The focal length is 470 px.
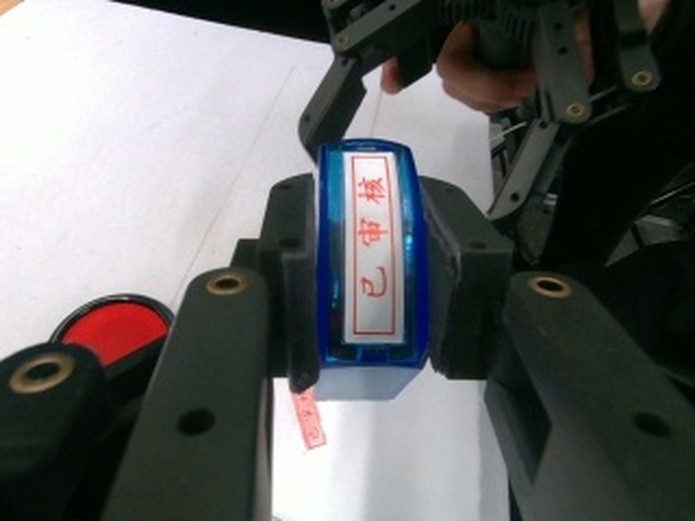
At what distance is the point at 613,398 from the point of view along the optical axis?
5.6 centimetres

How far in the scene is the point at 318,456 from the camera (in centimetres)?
23.2

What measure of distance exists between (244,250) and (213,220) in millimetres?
240

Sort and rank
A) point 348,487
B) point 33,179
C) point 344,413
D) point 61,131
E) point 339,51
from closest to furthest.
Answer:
point 339,51, point 348,487, point 344,413, point 33,179, point 61,131

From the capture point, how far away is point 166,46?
0.462 m

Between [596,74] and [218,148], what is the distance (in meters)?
0.280

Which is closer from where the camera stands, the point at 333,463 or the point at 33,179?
the point at 333,463

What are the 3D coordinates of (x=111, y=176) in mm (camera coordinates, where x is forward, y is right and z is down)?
(337, -173, -61)

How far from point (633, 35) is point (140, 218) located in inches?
11.28

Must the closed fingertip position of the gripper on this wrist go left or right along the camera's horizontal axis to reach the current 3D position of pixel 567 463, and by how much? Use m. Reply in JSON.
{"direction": "right", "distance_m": 0.026}

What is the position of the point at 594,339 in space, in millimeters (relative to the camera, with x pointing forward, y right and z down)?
(66, 34, 11)

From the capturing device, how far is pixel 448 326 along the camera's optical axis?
88mm

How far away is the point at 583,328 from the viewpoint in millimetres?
68

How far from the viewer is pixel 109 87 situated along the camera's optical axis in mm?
406

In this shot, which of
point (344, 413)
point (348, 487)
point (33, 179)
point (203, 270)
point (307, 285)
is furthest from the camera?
point (33, 179)

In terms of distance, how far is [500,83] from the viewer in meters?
0.219

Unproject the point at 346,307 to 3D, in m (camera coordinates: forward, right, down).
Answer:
(0.094, 0.000, 0.009)

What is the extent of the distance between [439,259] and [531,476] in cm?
4.0

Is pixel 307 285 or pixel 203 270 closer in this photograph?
pixel 307 285

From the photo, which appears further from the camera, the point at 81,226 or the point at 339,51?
the point at 81,226

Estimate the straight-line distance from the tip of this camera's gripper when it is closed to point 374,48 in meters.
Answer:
0.113

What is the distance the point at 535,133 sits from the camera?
0.160 m

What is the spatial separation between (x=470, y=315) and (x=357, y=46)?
13.6 cm

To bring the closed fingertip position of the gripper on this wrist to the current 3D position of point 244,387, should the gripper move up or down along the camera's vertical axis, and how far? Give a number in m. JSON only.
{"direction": "down", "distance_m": 0.020}

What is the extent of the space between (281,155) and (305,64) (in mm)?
149

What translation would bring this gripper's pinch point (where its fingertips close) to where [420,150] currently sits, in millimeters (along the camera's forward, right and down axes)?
(298, 61, -89)

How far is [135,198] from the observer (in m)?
0.326
